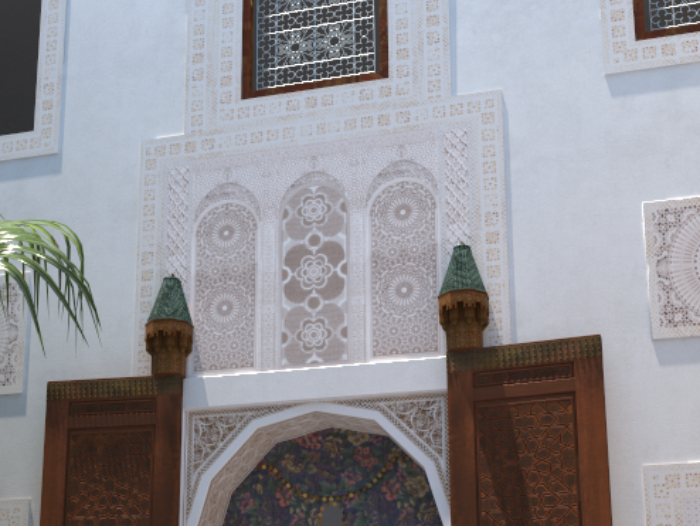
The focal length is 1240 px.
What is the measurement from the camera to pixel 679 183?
486 centimetres

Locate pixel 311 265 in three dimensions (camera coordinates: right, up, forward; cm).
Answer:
(-16, -2, 510)

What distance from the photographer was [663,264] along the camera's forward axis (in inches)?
187

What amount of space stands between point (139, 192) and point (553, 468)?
7.14 feet

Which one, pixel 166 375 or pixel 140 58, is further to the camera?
pixel 140 58

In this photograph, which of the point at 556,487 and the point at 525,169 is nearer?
the point at 556,487

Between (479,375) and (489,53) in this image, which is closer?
(479,375)

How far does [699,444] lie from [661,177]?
105cm

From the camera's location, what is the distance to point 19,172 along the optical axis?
5.63 meters

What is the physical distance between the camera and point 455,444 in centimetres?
460

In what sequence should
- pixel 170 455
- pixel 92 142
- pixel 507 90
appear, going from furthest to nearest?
1. pixel 92 142
2. pixel 507 90
3. pixel 170 455

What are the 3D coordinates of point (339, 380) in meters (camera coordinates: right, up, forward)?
(-0.04, -0.46, 4.87)

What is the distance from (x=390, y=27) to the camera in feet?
17.8

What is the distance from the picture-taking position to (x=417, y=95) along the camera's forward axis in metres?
5.27

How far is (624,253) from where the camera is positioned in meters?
4.81

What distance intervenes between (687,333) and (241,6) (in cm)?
242

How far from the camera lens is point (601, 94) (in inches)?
200

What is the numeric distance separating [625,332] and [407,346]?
0.82 meters

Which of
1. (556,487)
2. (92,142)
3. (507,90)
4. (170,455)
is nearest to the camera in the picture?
(556,487)

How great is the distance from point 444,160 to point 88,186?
1575 millimetres

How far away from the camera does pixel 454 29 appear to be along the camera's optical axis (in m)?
5.35

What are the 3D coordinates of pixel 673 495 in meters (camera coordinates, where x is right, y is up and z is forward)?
(1.15, -0.83, 4.42)

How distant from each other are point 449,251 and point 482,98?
2.17ft
